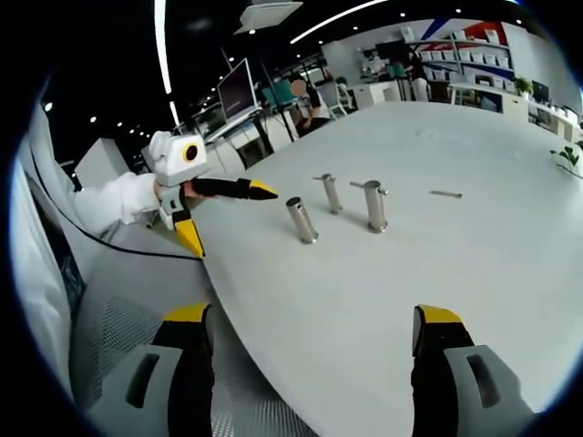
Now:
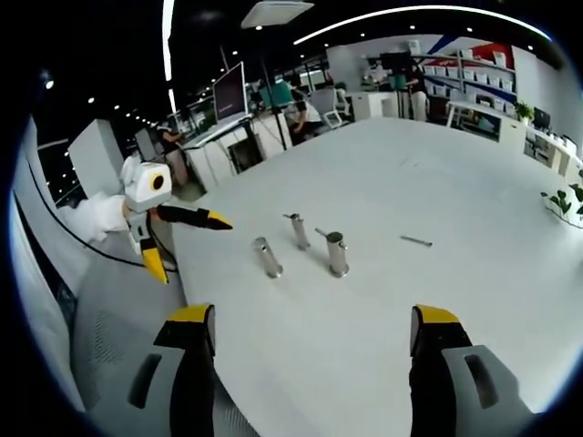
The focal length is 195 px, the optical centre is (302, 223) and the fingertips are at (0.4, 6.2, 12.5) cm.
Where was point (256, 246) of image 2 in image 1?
[291, 206]
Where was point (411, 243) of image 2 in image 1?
[441, 197]
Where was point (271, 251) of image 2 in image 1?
[306, 214]
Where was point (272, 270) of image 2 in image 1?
[308, 236]
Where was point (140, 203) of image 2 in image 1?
[172, 176]
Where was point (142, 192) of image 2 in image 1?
[174, 165]
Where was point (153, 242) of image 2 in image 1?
[187, 214]
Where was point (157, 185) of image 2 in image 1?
[190, 156]
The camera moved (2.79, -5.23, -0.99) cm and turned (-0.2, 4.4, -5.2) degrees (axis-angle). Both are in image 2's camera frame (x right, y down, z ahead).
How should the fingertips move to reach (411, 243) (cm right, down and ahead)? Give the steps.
Match in image 1: (441, 197)
Lens distortion: too large to triangulate
Depth by eye ~ 25.6 cm
Right of the camera ~ 16.1 cm
Down from the camera ~ 3.1 cm
Offset = (right, down, depth) - fingertips = (16.1, 3.1, 25.6) - (0.4, 6.2, 12.5) = (15.7, -3.1, 13.1) cm
Is that point where the fingertips would close? no
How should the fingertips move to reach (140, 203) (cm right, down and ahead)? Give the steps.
Match in image 1: (172, 176)
Lens distortion: too large to triangulate
Depth by eye ~ 20.3 cm
Right of the camera ~ -23.0 cm
Down from the camera ~ -2.8 cm
Offset = (right, down, depth) - fingertips = (-23.0, -2.8, 20.3) - (0.4, 6.2, 12.5) = (-23.4, -9.0, 7.8) cm
Is that point where the fingertips would close? no
